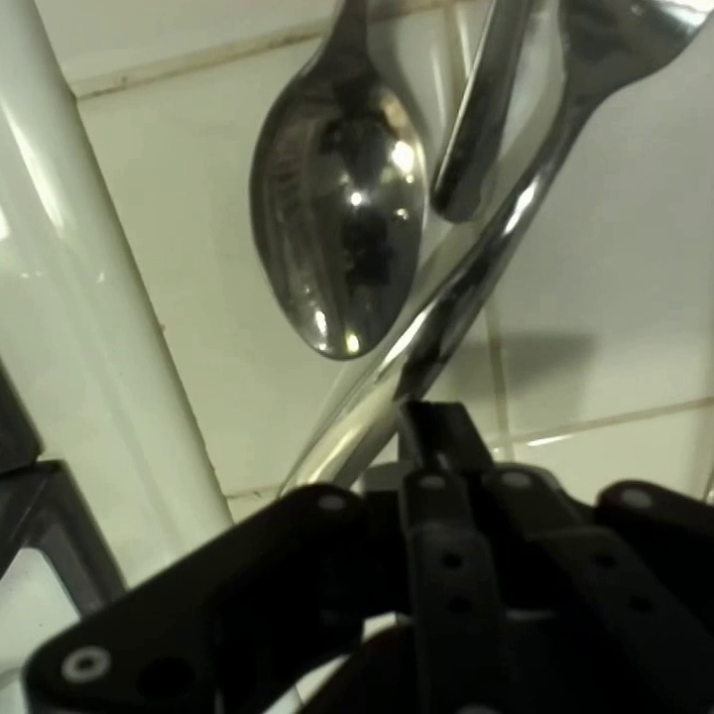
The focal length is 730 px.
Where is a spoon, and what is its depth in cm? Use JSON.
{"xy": [335, 172], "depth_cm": 13.9}
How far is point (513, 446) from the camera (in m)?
0.199
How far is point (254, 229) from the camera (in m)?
0.148
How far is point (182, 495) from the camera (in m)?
0.210
